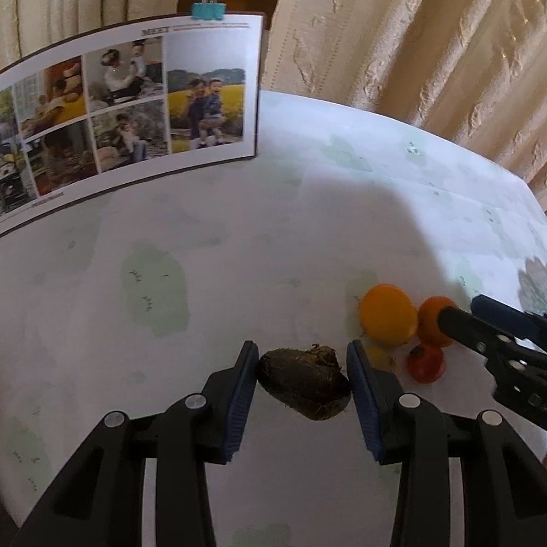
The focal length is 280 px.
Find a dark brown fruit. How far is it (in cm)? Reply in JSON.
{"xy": [309, 381], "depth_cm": 10.2}
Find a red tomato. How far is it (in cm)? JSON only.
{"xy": [425, 361], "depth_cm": 16.9}
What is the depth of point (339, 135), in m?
0.308
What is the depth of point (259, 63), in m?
0.187
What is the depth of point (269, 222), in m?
0.219
